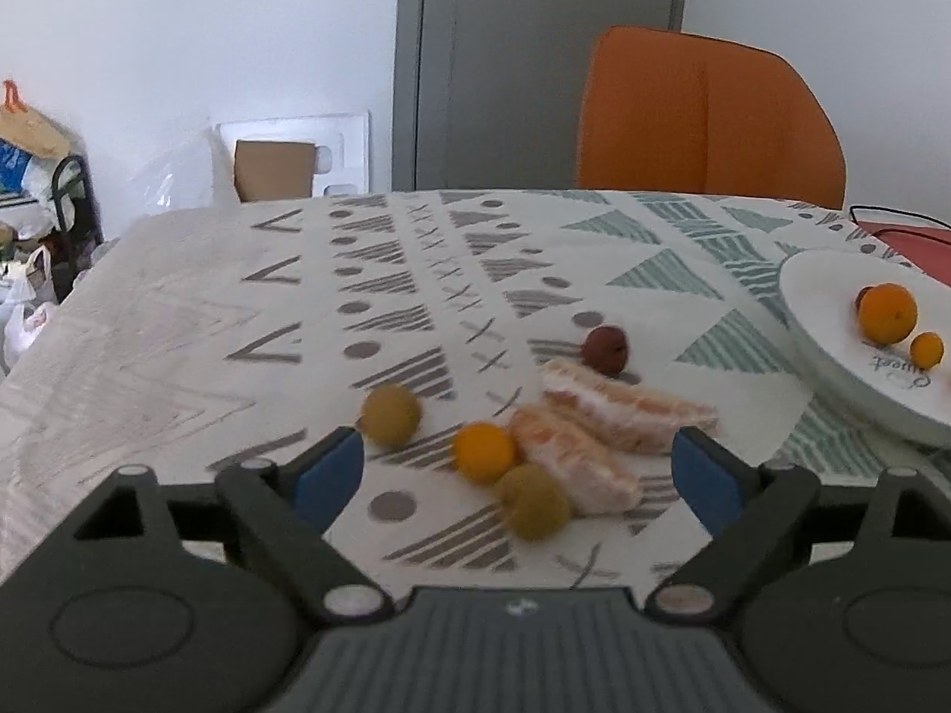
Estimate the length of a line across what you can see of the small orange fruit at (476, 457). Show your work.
True size ≈ 2.5 cm
Endpoints: (459, 472), (506, 431)
Size in the image = √((506 - 459)² + (472 - 431)²) = 62 px
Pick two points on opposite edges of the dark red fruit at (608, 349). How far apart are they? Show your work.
True size ≈ 2.5 cm
Endpoints: (582, 341), (629, 357)
Size in the image = √((629 - 582)² + (357 - 341)²) = 50 px
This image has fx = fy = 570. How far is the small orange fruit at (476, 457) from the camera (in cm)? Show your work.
Depth = focal length × true size / size in the image = 570 × 2.5 / 62 = 23.0 cm
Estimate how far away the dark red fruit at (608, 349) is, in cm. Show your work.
Depth = focal length × true size / size in the image = 570 × 2.5 / 50 = 28.5 cm
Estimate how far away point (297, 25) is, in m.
1.355
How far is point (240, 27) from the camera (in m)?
1.306
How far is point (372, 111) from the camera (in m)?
1.541
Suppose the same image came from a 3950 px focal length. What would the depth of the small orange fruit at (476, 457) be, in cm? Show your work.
Depth = focal length × true size / size in the image = 3950 × 2.5 / 62 = 159.3 cm
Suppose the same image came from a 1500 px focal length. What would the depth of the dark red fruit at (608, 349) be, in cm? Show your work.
Depth = focal length × true size / size in the image = 1500 × 2.5 / 50 = 75.0 cm
